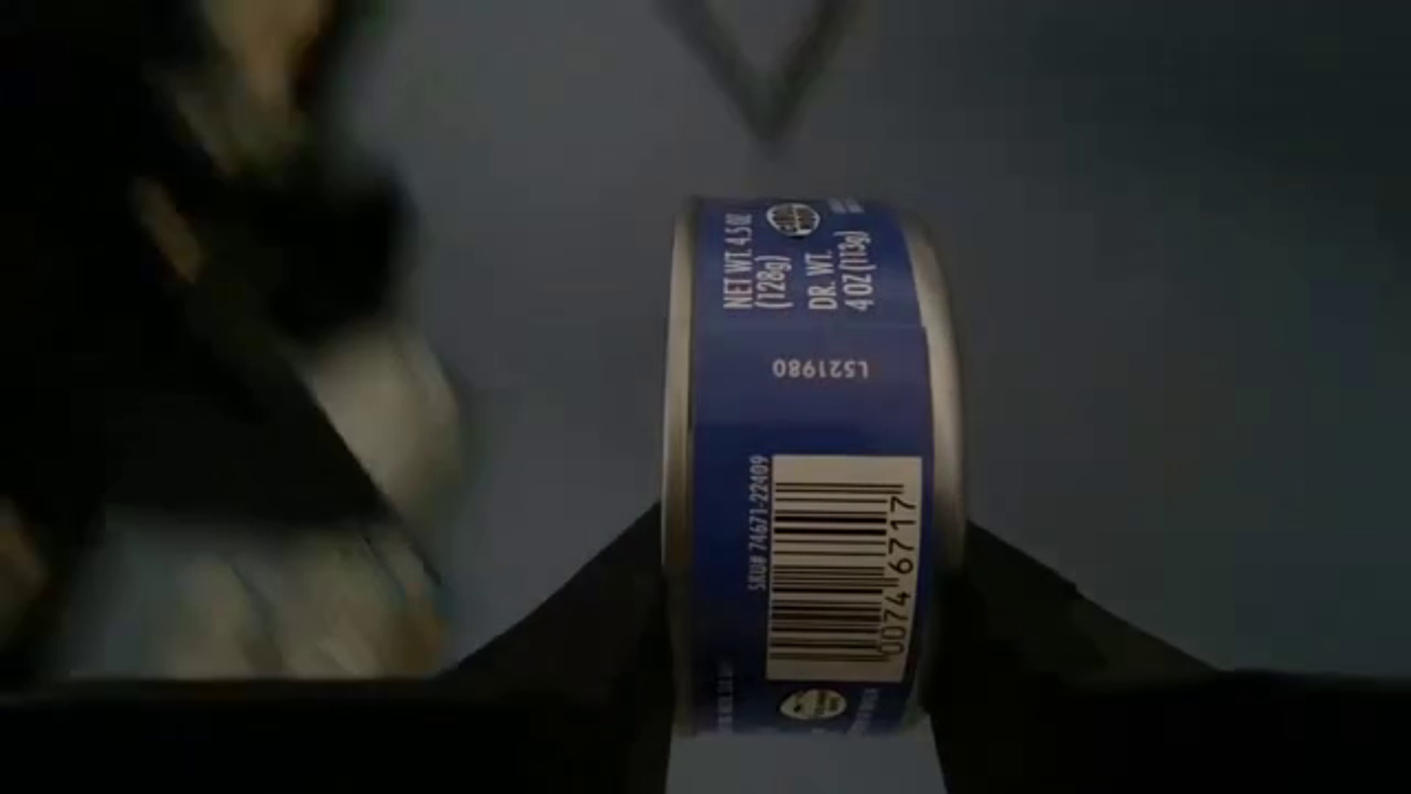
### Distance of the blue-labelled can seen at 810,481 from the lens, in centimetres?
7.7 centimetres

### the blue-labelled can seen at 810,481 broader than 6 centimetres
No

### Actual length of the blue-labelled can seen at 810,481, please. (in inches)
2.6 inches

